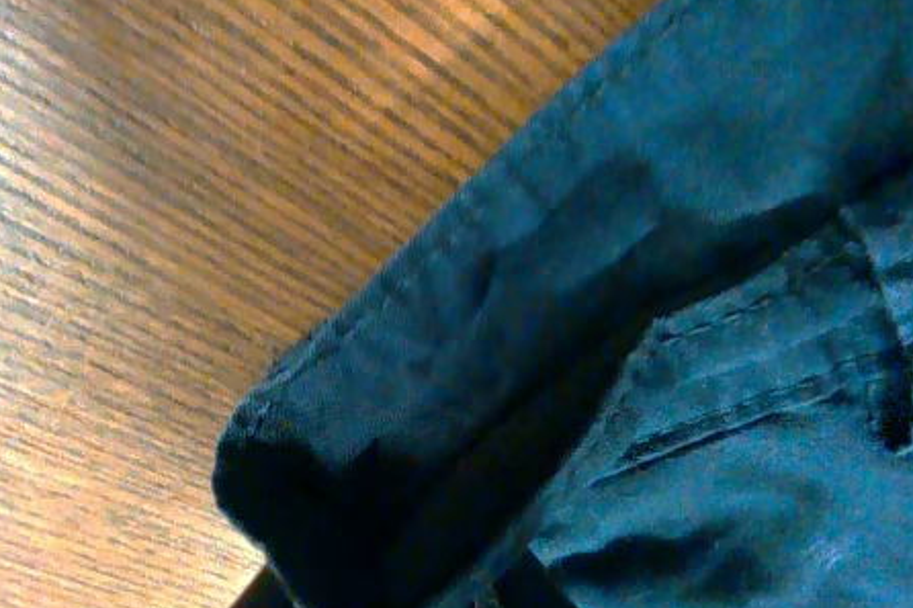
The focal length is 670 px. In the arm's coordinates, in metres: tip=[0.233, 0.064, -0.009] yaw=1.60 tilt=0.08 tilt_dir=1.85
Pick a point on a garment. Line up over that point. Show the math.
Garment: at (686, 375)
Where the gripper would land: (404, 551)
Offset right in the image ~ 0.037 m
Offset up in the image ~ 0.028 m
Image right, in the arm's axes = (cos(yaw), sin(yaw)) = (cos(1.60), sin(1.60)) = (-0.029, 1.000)
Image up, in the arm's axes = (-sin(yaw), cos(yaw)) = (-1.000, -0.029)
Move = offset right * image right + offset up * image up = 0.037 * (-0.029, 1.000) + 0.028 * (-1.000, -0.029) = (-0.029, 0.036) m
Goal = tip + move = (0.233, 0.064) + (-0.029, 0.036) = (0.204, 0.100) m
Length of the move = sqrt((-0.029)**2 + 0.036**2) = 0.046 m
Lined up before the move (within 0.02 m)? 0.046 >= 0.02, so no
